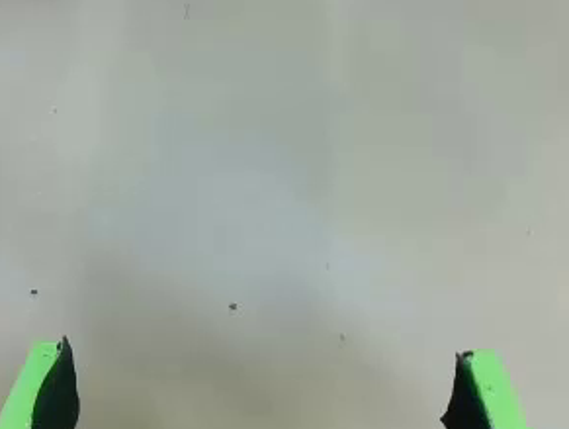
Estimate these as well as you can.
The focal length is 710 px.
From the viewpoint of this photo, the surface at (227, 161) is 263 millimeters away.
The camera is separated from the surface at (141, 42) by 258 millimeters.
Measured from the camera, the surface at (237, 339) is 260 millimeters away.
